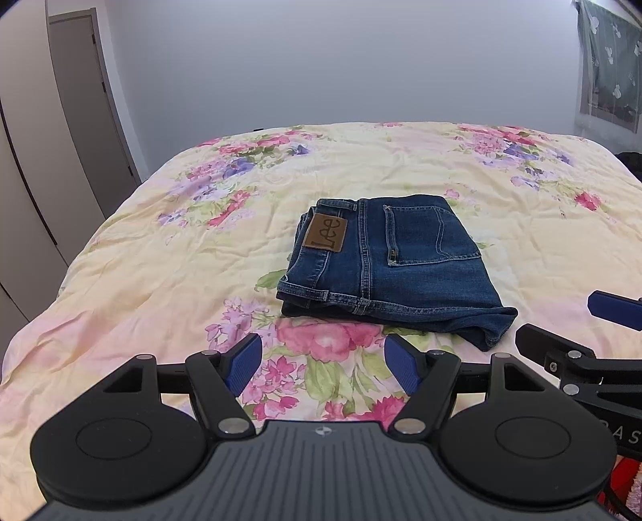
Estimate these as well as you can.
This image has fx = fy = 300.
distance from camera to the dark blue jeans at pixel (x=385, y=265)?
353 millimeters
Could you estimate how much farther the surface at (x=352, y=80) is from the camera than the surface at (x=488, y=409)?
1675 millimeters
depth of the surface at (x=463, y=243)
392 millimeters
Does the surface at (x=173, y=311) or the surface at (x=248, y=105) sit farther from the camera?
The surface at (x=248, y=105)
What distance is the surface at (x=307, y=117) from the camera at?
1980 millimeters
